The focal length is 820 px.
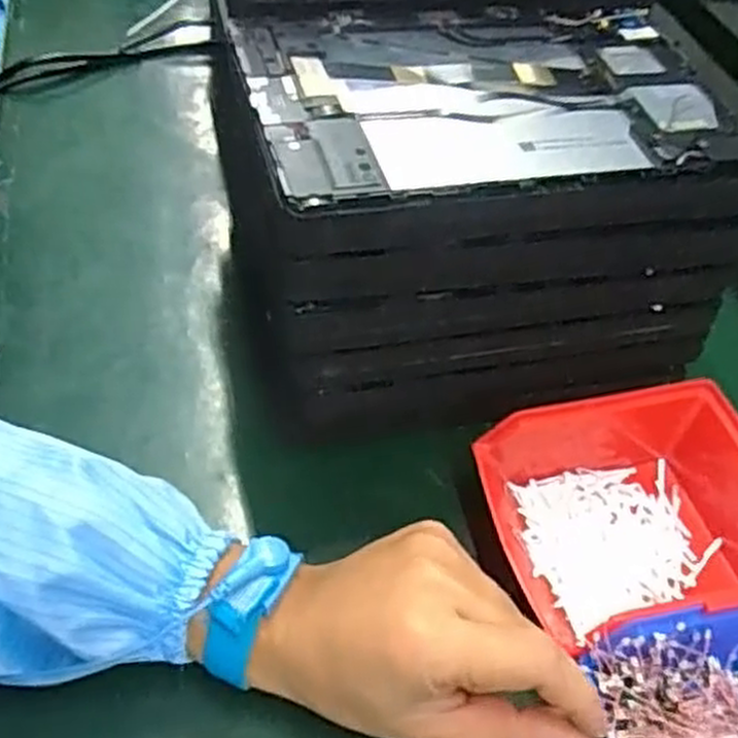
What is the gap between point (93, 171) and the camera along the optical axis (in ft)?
1.99

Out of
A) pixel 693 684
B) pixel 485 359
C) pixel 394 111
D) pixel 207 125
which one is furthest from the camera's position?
pixel 207 125

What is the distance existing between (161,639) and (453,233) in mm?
211

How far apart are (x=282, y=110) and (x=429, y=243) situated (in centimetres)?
9.0

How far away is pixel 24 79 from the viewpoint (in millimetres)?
660

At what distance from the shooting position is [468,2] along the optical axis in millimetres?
451

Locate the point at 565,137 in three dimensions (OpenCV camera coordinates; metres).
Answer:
(0.093, -0.109, 0.386)

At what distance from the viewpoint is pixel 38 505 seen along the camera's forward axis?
1.058ft

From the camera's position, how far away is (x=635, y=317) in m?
0.44

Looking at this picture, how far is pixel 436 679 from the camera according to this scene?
286mm

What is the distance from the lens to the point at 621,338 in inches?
17.63

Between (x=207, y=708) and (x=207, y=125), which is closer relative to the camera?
(x=207, y=708)

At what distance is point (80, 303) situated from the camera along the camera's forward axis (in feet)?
1.69

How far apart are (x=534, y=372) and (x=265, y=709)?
0.720 feet

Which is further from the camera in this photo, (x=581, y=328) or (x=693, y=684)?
(x=581, y=328)

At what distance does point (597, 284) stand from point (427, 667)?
216 millimetres

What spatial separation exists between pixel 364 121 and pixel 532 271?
105mm

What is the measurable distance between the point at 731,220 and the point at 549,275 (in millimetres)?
95

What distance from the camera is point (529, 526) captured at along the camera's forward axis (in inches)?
16.47

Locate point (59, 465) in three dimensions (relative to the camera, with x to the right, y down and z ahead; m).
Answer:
(-0.128, 0.040, 0.343)

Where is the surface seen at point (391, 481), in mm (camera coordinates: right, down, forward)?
(13, 62, 456)

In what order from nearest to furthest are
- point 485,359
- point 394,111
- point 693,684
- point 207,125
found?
point 693,684
point 394,111
point 485,359
point 207,125
